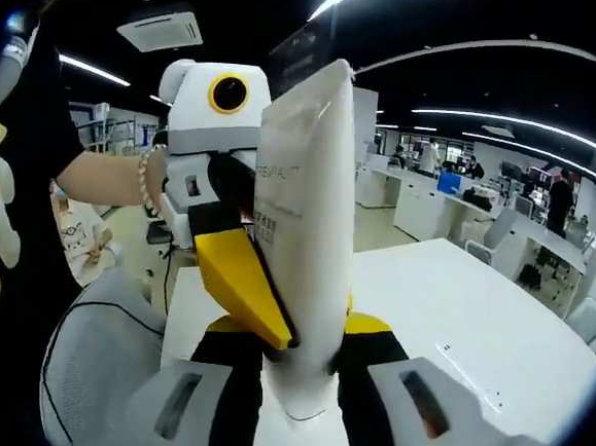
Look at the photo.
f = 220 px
point column 190, row 191 further than 0.05 m from cam
=> yes
Which is closer to the camera if you compare point column 218, row 148 and point column 392, row 318?
=> Point column 218, row 148 is closer to the camera.
How far is point column 188, row 149 from me, looking through this camera? Round it.
=> I'd estimate 0.12 m.
